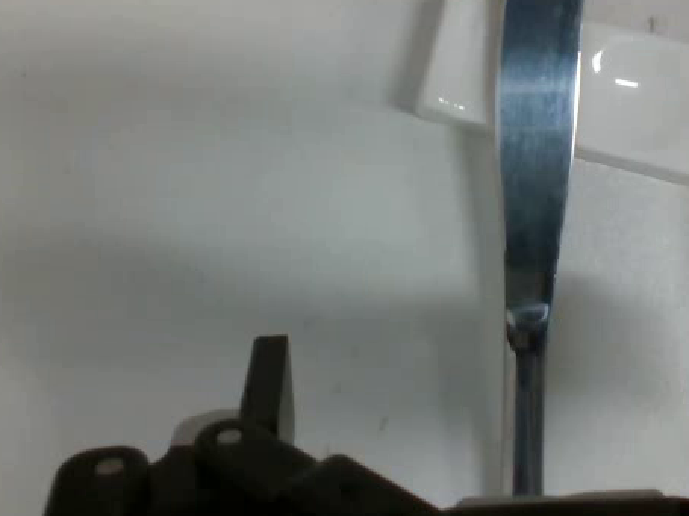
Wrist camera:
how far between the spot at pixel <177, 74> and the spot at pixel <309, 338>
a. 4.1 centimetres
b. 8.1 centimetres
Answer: b. 8.1 centimetres
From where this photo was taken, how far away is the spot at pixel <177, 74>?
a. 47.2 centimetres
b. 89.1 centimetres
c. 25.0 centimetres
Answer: c. 25.0 centimetres
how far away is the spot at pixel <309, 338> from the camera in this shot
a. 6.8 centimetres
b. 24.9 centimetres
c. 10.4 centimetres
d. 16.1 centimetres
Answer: b. 24.9 centimetres
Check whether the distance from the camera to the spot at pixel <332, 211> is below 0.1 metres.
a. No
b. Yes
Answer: a. No
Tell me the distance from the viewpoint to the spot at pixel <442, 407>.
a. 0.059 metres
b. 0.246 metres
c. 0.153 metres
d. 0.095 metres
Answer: b. 0.246 metres
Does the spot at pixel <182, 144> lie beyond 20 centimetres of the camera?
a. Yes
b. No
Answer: a. Yes
